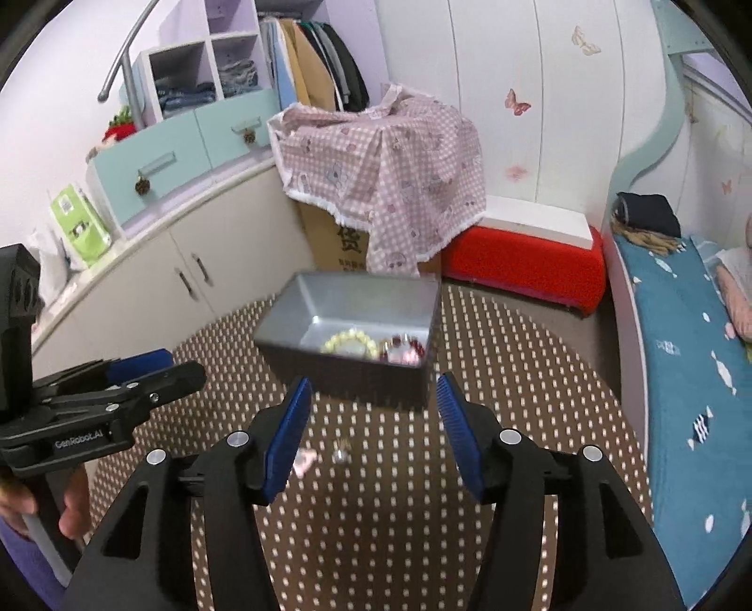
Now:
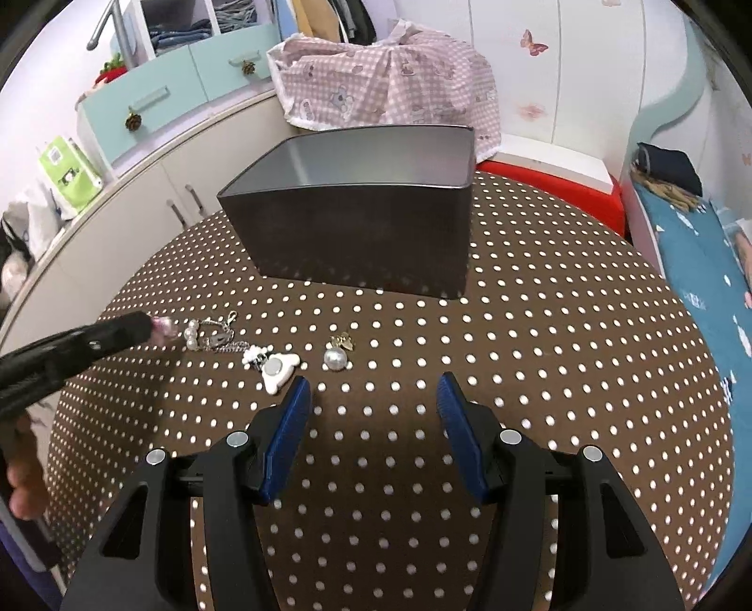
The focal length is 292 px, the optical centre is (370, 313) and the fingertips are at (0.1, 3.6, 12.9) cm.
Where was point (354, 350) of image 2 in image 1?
[353, 450]
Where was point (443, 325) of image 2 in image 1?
[411, 433]
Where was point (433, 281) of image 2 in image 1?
[406, 398]
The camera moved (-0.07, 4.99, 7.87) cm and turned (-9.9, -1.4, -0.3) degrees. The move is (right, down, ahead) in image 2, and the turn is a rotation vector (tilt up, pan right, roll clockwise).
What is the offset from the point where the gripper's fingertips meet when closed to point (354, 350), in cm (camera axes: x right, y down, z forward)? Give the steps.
Match in image 1: (353, 450)
Lens distortion: too large to triangulate
Depth by eye ≈ 14.8 cm
Right of the camera = (x - centre x) * depth / focal length = (354 - 370) * 14.8 / 292 = -0.8 cm
Down from the camera = (y - centre y) * depth / focal length = (350 - 313) * 14.8 / 292 = 1.9 cm
From the fingertips = (right, down, depth) - fingertips = (-0.8, 1.9, 14.8) - (0.1, 3.6, 12.9) = (-0.9, -1.7, 1.9) cm
Would the fingertips close on that exact spot? no
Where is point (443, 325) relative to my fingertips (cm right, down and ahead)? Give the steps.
Match in image 1: (411, 433)
Lens distortion: too large to triangulate
Depth by eye ≈ 14.8 cm
Right of the camera = (x - centre x) * depth / focal length = (443 - 370) * 14.8 / 292 = 3.7 cm
Down from the camera = (y - centre y) * depth / focal length = (325 - 313) * 14.8 / 292 = 0.6 cm
From the fingertips = (right, down, depth) - fingertips = (3.7, 0.6, 14.8) - (0.1, 3.6, 12.9) = (3.6, -3.0, 1.9) cm
Would the fingertips close on that exact spot? no
